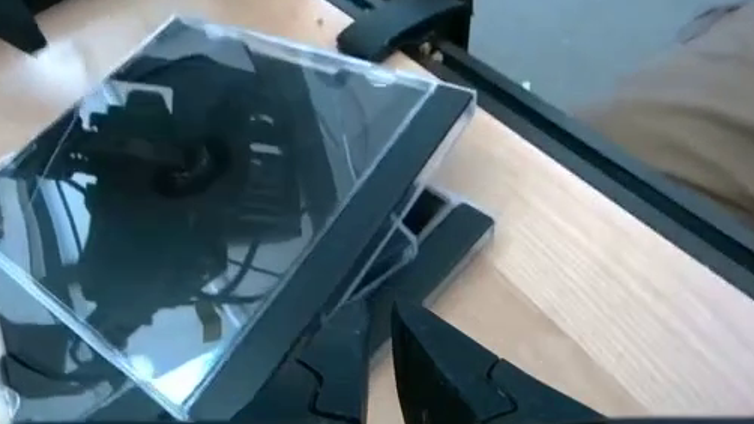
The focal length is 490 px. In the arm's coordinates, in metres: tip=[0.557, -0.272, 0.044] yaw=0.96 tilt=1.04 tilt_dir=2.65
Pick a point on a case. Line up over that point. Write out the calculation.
Case: at (180, 227)
Going straight down, the gripper lands at: (392, 378)
Offset right in the picture ~ -0.060 m
Offset up in the picture ~ 0.042 m
Picture right, in the arm's axes = (cos(yaw), sin(yaw)) = (cos(0.96), sin(0.96)) = (0.574, 0.819)
Picture up, in the arm's axes = (-sin(yaw), cos(yaw)) = (-0.819, 0.574)
Move = offset right * picture right + offset up * picture up = -0.060 * (0.574, 0.819) + 0.042 * (-0.819, 0.574) = (-0.069, -0.025) m
Goal = tip + move = (0.557, -0.272) + (-0.069, -0.025) = (0.488, -0.297) m
Length of the move = sqrt((-0.069)**2 + (-0.025)**2) = 0.073 m
Lined up already (within 0.02 m)? 0.073 >= 0.02, so no
